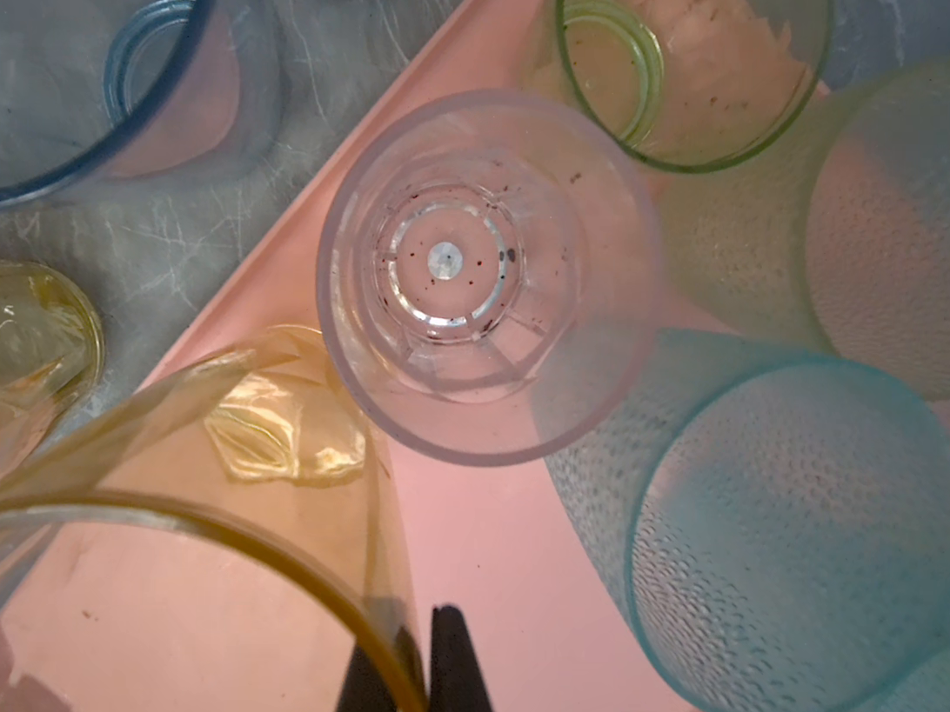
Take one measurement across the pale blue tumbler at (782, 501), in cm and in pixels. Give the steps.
Physical size ≈ 7.8 cm
Opposite edges: (618, 606), (928, 410)
Size in the image = √((928 - 618)² + (606 - 410)²) = 367 px
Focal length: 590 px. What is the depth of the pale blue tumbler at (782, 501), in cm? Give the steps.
Distance from the camera = focal length · physical size / size in the image = 590 · 7.8 / 367 = 12.5 cm
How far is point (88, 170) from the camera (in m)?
0.09
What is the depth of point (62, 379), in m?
0.21
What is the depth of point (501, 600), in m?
0.25
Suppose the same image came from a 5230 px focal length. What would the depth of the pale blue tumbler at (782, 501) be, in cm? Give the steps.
Distance from the camera = focal length · physical size / size in the image = 5230 · 7.8 / 367 = 111.2 cm
